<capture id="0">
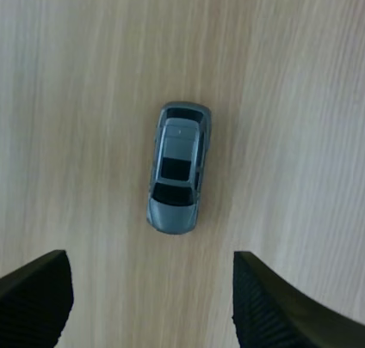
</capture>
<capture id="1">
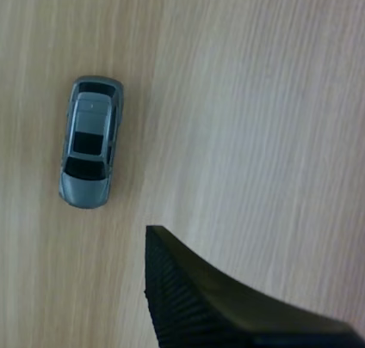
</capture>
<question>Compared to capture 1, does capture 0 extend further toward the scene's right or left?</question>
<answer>left</answer>
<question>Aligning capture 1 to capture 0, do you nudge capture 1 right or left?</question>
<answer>right</answer>
